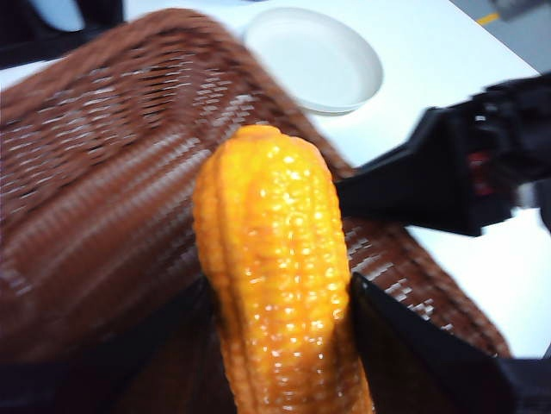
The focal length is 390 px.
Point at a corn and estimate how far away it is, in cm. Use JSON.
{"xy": [272, 249], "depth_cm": 11.1}
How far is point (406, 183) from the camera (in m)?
0.212
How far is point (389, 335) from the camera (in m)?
0.096
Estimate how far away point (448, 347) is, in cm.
8.4
